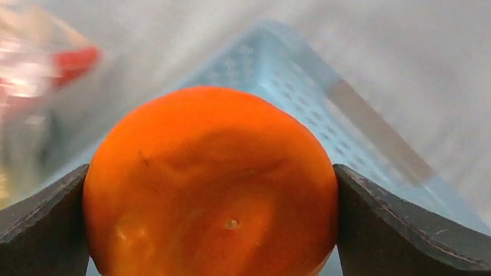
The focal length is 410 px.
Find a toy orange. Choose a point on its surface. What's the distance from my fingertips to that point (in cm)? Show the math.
Where the fingertips would meet: at (214, 173), depth ≈ 14.9 cm
Toy orange: at (211, 183), depth ≈ 10.7 cm
Ahead = object depth − fingertip depth = 10.7 − 14.9 = -4.2 cm
Right of the fingertips ≈ -0.1 cm
Down from the fingertips ≈ -0.2 cm
Distance = √(ahead² + right² + down²) = √((-4.2)² + (-0.1)² + (-0.2)²) = 4.2 cm
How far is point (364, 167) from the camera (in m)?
0.291
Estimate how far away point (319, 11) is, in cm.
37.0
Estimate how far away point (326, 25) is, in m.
0.366
